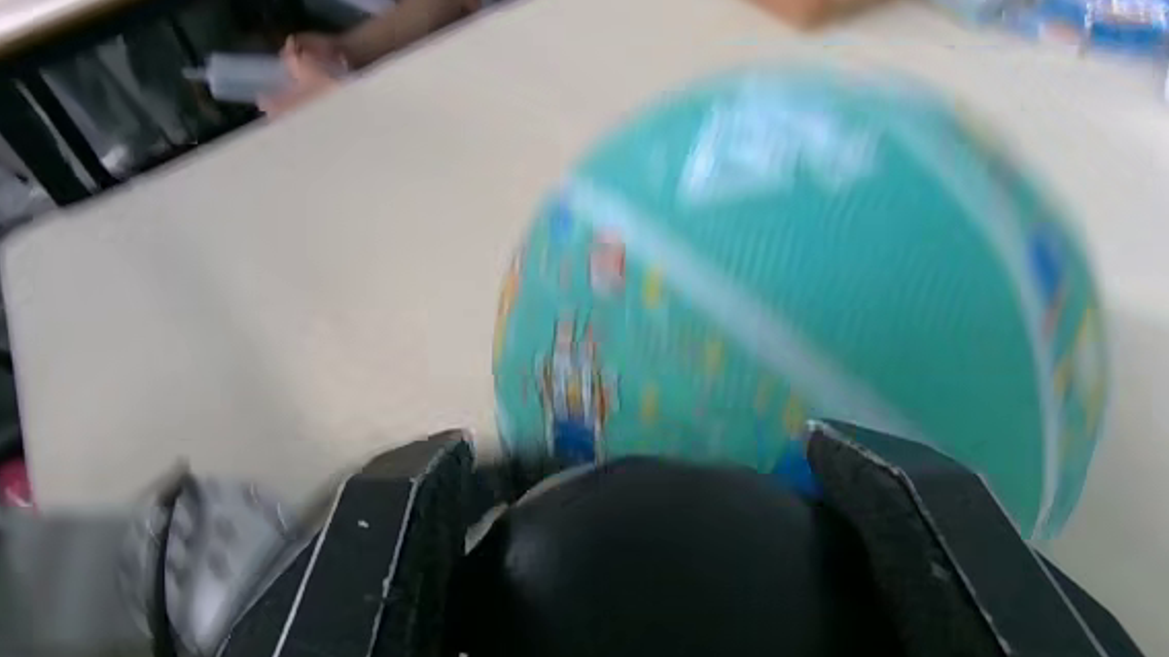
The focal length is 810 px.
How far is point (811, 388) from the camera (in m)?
0.178
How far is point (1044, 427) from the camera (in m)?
0.185
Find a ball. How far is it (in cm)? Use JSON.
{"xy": [791, 248], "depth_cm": 18.2}
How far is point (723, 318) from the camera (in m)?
0.183
